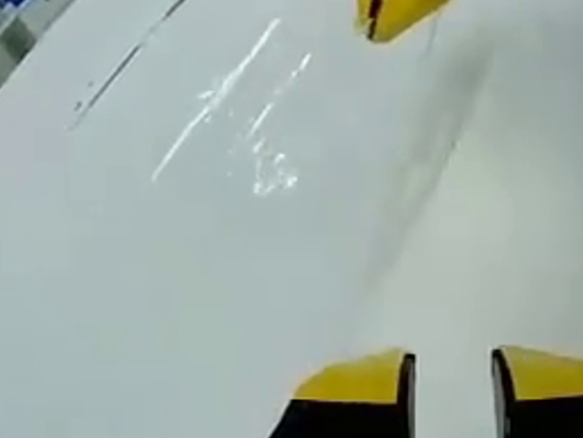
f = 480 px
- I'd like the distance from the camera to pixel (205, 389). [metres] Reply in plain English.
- Measured from the camera, pixel (205, 389) is 0.232 m away.
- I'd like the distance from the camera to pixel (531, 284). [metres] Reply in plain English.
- Measured from the camera, pixel (531, 284) is 0.173 m away.
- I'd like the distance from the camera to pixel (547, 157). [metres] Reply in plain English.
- Measured from the camera, pixel (547, 157) is 0.196 m away.
